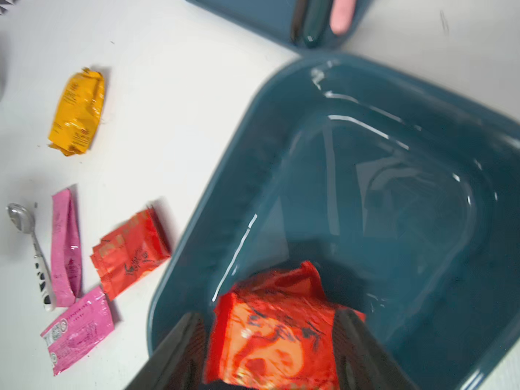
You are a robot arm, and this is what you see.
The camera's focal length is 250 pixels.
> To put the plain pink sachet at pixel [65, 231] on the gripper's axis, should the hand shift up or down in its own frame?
down
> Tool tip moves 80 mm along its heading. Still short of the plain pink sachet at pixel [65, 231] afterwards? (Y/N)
Y
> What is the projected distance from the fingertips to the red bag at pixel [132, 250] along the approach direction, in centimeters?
13.9 cm
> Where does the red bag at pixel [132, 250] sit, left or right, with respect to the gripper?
left
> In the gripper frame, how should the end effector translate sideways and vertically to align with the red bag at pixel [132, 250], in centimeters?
left 12.3 cm, down 9.8 cm
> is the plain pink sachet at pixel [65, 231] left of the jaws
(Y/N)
Y
